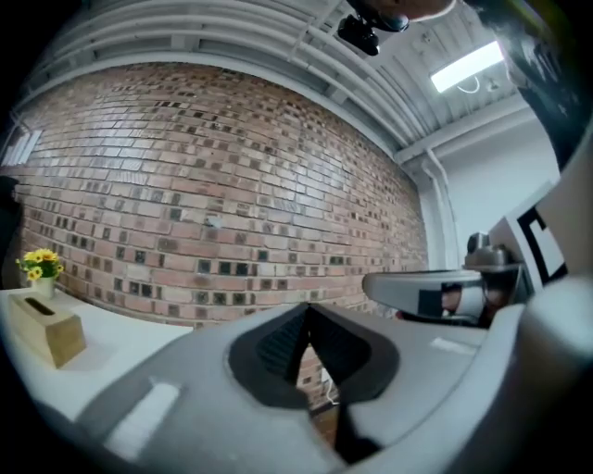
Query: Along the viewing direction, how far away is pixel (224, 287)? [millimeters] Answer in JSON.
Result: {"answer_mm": 460}
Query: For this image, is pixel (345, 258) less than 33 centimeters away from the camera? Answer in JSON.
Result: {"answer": false}
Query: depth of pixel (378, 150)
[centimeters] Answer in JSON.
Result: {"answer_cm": 128.9}
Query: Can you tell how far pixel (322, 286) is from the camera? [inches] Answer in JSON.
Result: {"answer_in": 26.1}
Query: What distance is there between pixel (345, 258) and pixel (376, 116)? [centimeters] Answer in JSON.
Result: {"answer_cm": 145.2}
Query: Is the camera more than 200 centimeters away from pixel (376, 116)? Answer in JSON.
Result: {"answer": false}
